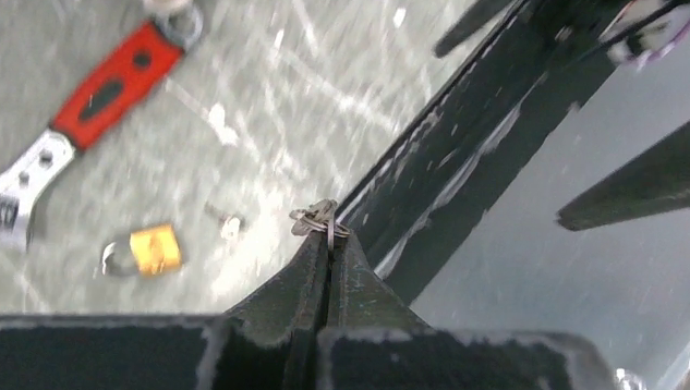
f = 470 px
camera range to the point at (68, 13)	12.9 inches
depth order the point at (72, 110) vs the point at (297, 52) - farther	the point at (297, 52)
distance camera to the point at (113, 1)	13.1 inches
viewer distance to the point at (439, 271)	18.3 inches
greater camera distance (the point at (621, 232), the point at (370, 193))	the point at (621, 232)
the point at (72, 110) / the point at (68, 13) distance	2.7 inches
